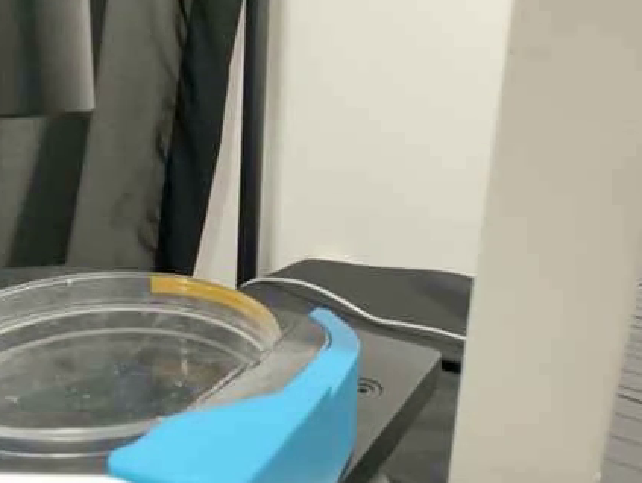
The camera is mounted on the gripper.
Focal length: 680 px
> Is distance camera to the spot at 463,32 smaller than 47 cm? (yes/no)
No.
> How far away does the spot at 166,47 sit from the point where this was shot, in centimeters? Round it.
~116 cm.
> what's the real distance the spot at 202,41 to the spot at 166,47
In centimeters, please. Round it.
~7 cm.
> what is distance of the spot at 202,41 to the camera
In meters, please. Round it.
~1.14 m.
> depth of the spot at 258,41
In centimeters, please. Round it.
~106 cm.
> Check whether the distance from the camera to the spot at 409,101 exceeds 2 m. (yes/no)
No.
